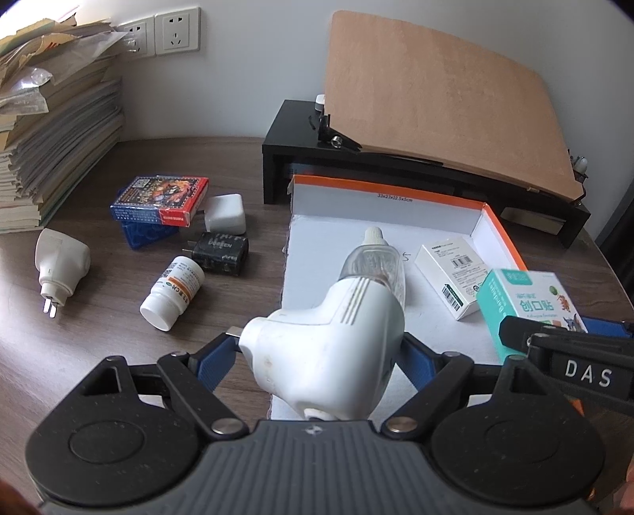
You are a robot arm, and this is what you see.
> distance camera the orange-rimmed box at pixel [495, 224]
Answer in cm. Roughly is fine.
Roughly 28 cm from the viewpoint.
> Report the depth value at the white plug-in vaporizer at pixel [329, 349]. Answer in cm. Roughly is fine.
Roughly 10 cm from the viewpoint.
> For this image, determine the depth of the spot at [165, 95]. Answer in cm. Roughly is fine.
I'd estimate 41 cm.
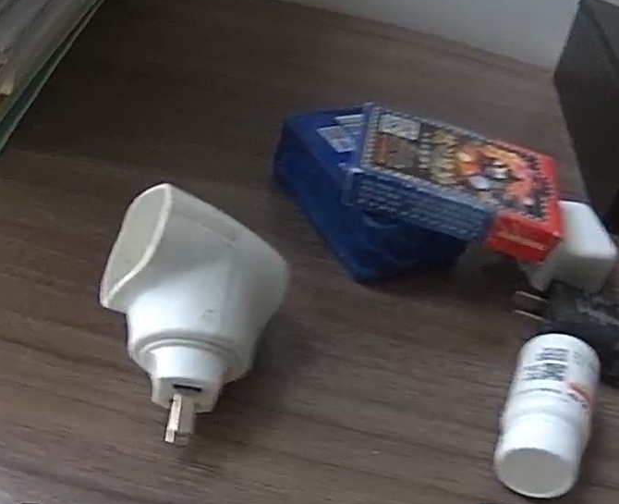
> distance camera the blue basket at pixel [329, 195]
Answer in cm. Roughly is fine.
Roughly 30 cm from the viewpoint.
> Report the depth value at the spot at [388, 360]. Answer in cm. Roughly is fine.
Roughly 27 cm from the viewpoint.
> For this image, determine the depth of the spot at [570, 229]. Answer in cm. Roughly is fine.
I'd estimate 31 cm.
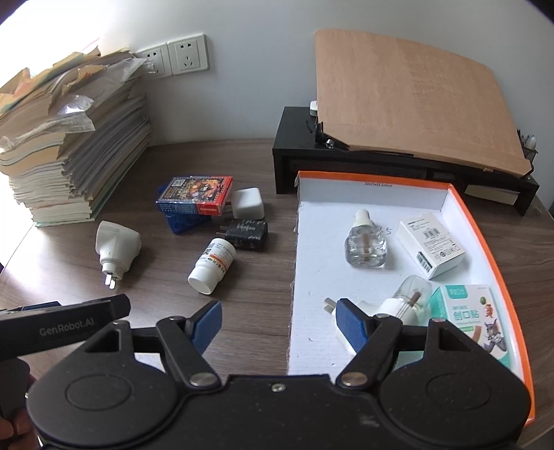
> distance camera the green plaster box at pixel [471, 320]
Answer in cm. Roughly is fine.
Roughly 19 cm from the viewpoint.
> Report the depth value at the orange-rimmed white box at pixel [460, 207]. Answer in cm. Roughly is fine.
Roughly 28 cm from the viewpoint.
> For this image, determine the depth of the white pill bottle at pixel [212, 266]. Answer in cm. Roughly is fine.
I'd estimate 26 cm.
